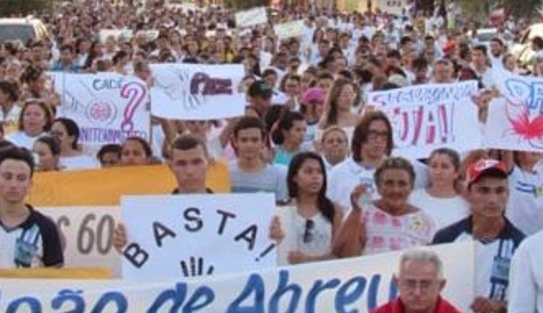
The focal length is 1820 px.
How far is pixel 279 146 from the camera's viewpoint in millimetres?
12550

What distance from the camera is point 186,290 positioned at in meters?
8.04

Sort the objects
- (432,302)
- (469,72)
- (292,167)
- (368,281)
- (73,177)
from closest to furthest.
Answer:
(432,302), (368,281), (292,167), (73,177), (469,72)

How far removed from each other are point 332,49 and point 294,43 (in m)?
5.38

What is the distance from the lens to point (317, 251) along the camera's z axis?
9345 mm

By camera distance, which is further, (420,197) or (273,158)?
(273,158)

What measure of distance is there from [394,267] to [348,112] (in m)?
5.38

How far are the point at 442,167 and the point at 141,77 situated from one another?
759cm

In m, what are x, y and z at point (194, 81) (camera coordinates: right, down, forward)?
(-0.63, -0.62, 14.85)

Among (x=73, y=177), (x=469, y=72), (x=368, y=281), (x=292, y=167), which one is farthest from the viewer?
(x=469, y=72)

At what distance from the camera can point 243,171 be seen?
1064 centimetres

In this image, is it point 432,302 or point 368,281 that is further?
point 368,281

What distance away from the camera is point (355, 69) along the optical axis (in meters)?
19.8

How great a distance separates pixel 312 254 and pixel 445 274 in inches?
66.3

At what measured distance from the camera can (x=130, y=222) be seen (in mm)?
8648

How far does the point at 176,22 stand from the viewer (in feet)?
200

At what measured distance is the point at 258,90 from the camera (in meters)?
15.5

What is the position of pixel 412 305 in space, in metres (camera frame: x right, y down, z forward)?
(0.52, 0.55, 6.76)

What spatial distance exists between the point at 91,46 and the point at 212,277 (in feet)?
62.9

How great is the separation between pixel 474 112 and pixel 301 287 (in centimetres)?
441

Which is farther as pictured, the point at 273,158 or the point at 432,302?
the point at 273,158

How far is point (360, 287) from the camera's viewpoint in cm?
803

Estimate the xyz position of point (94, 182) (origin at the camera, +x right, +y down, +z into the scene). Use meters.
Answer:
(-1.12, 0.17, 11.50)
